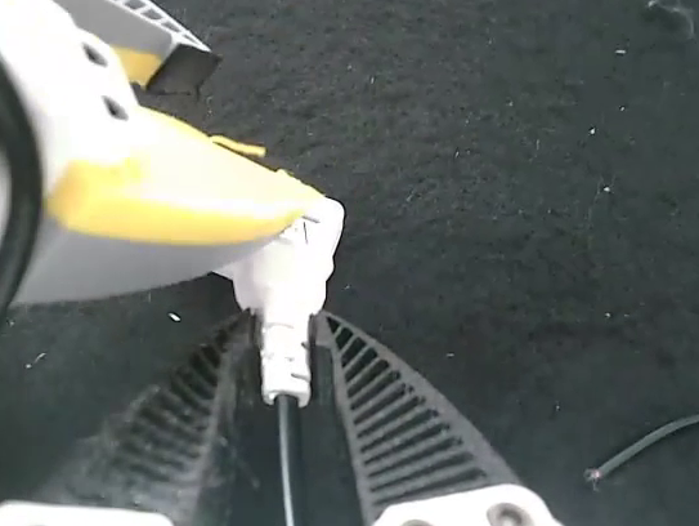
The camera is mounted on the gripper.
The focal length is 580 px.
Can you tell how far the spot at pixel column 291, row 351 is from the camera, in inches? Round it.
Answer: 5 inches
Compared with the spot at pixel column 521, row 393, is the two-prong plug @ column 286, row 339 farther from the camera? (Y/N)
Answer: N
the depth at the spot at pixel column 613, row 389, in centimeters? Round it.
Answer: 19 centimeters
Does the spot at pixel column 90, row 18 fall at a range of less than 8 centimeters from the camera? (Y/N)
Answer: N
